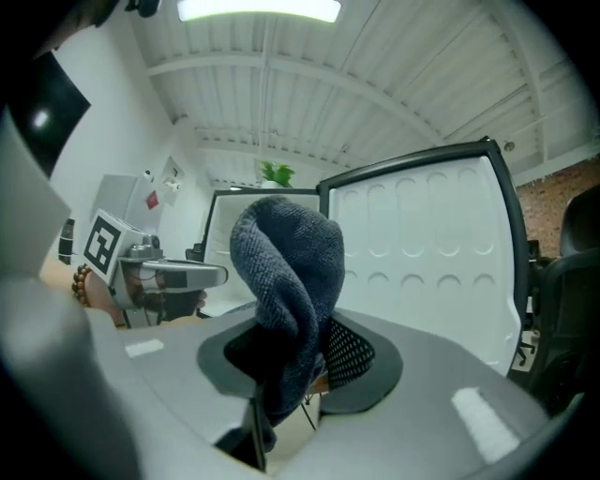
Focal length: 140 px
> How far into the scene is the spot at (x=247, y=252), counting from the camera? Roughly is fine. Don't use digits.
Six centimetres.
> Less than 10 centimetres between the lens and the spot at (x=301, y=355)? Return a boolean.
True
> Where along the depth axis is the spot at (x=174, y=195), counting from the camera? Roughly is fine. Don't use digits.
One hundred seventy-six centimetres.
